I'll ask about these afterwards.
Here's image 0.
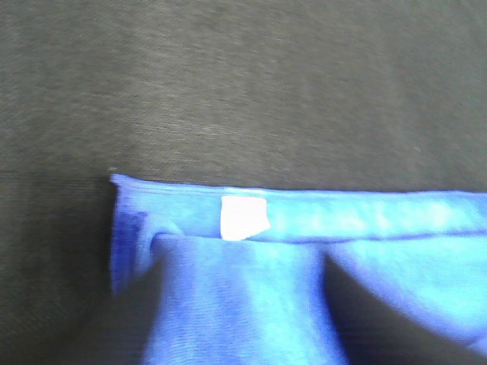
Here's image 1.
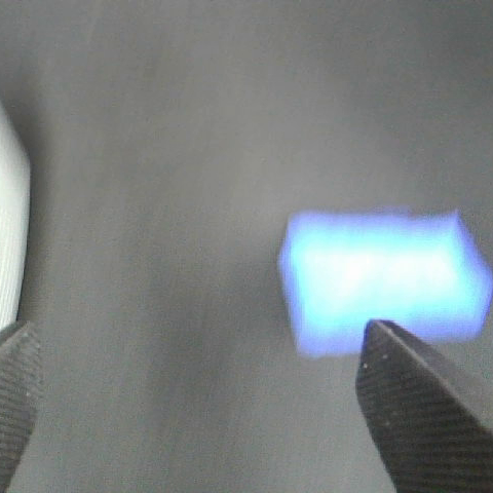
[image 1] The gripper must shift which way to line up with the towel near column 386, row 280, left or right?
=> Should be right.
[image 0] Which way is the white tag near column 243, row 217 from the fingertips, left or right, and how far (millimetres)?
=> That's 2 mm to the right.
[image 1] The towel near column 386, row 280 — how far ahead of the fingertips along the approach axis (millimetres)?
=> 354 mm more.
